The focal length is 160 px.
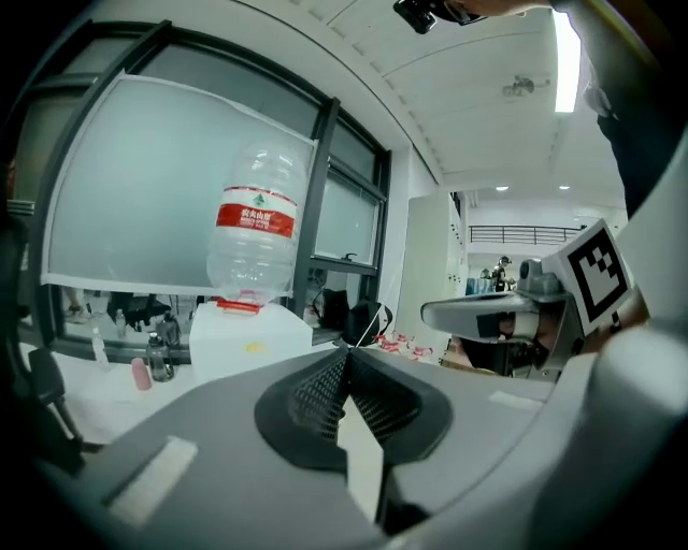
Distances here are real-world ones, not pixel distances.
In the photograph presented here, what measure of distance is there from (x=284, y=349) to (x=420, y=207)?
1.583 meters

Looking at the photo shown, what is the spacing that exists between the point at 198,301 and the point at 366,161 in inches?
77.53

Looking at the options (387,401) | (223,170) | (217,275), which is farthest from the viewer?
(223,170)

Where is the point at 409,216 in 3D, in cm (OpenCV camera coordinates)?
(61.1, -56.7, 149.7)

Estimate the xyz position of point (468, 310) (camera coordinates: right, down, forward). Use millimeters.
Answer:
(108, 33, 124)

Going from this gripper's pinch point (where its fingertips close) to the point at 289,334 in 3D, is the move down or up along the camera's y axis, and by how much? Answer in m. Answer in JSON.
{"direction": "down", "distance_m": 0.094}

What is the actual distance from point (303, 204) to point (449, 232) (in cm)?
120.5

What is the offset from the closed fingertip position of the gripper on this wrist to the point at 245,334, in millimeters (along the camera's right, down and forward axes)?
(-220, 74, 189)

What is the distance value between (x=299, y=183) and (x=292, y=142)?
36.68 inches

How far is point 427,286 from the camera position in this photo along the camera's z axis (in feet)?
4.335

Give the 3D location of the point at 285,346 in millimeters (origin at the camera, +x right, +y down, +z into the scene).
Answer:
(-148, 176, 361)

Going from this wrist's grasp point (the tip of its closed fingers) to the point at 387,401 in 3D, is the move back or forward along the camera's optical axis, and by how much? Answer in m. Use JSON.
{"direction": "back", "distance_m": 0.045}

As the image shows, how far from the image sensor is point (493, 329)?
0.104m

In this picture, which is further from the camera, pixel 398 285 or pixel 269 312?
pixel 398 285

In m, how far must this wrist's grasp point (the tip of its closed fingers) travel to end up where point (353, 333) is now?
1.243

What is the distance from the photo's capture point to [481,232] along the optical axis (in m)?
5.118

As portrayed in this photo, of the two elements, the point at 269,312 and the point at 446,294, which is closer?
the point at 269,312

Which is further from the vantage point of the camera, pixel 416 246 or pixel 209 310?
pixel 416 246

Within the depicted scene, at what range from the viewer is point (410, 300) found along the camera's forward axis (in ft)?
4.649

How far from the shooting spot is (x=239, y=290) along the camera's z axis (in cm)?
34.5

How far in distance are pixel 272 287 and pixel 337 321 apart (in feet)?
4.190

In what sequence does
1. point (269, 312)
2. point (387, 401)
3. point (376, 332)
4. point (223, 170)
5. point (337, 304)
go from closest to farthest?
point (387, 401)
point (269, 312)
point (223, 170)
point (376, 332)
point (337, 304)

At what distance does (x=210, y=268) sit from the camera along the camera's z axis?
33.2 centimetres

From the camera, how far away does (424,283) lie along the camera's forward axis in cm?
134.7

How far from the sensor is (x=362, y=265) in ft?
4.970

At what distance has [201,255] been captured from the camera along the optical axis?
696mm

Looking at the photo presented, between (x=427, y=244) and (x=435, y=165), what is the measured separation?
1611 mm
